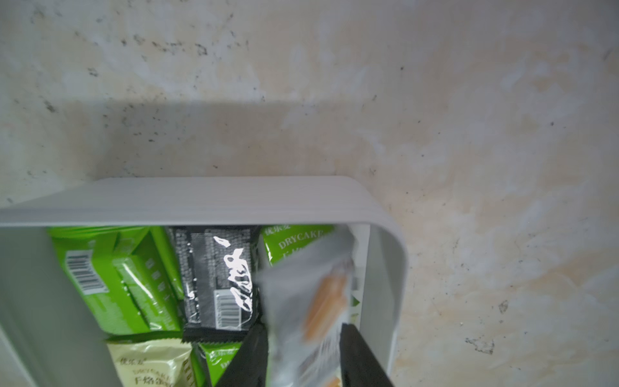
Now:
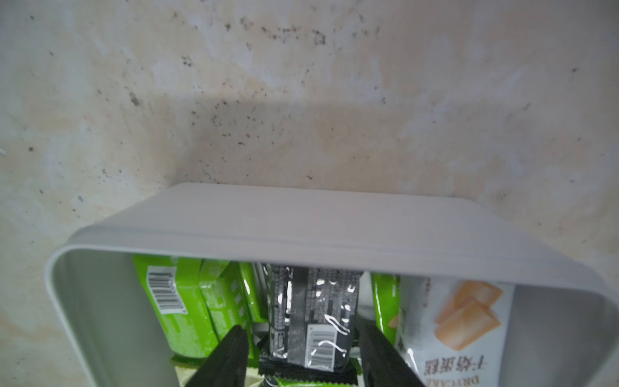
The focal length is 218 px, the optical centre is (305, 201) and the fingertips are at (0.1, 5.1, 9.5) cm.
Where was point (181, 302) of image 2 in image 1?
[101, 281]
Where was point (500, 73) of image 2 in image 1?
[349, 72]
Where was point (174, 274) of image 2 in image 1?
[91, 256]
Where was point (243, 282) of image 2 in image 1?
[162, 261]
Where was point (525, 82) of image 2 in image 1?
[369, 79]
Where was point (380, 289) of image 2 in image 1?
[270, 247]
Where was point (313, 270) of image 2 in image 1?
[210, 241]
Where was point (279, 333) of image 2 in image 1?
[189, 300]
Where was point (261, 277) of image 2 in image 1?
[175, 255]
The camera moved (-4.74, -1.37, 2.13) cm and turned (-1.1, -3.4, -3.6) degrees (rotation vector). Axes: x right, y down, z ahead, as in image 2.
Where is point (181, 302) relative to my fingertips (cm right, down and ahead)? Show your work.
In image 1: (101, 281)
Lens distortion: small
Corrected for the turn = (101, 281) rotated by (1.1, 3.4, 3.6) degrees = (121, 261)
Shift in x = 121 - 181 = -60 px
Pixels from centre = 121 - 305 = -184 px
Depth = (focal length · move right - pixels from centre · move ahead) / shift = (218 · (-4.74) - (-184) · 2.13) / (-60) = (-1033.32 - (-391.92)) / (-60) = -641.4 / (-60) = 10.7 cm
Right of the camera ≈ -6.1 cm
Down from the camera ≈ 4.6 cm
Offset = (right, down, depth) - fingertips = (-6.1, 4.6, 10.7) - (0.1, 5.1, 9.5) = (-6.2, -0.5, 1.2) cm
Is that point where the fingertips would close? no
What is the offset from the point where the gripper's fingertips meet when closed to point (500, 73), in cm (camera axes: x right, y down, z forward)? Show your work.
In image 1: (349, 72)
Lens distortion: small
Corrected for the turn = (349, 72) rotated by (1.1, 3.4, 3.6) degrees = (372, 68)
Shift in x = 372 - 500 = -128 px
Pixels from centre = 372 - 305 = 67 px
Depth = (focal length · move right - pixels from centre · move ahead) / shift = (218 · (-4.74) - 67 · 2.13) / (-128) = (-1033.32 - 142.71) / (-128) = -1176.03 / (-128) = 9.2 cm
Right of the camera ≈ 8.3 cm
Down from the camera ≈ -5.1 cm
Offset = (right, down, depth) - fingertips = (8.3, -5.1, 9.2) - (0.1, 5.1, 9.5) = (8.2, -10.2, -0.3) cm
Is that point where the fingertips would close? no
